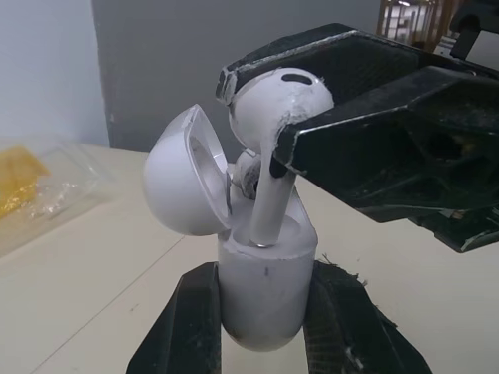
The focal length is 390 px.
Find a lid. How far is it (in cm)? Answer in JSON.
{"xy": [185, 167], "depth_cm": 6.9}
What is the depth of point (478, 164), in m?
0.067
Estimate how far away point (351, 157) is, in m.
0.063
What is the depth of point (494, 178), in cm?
6.9
